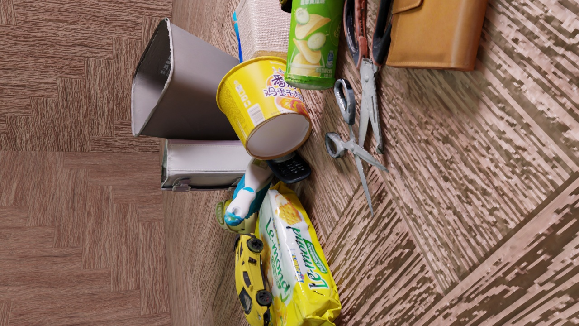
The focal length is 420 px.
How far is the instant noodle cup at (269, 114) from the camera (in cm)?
65.2
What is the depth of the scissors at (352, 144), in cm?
49.9
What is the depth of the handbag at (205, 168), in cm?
89.2
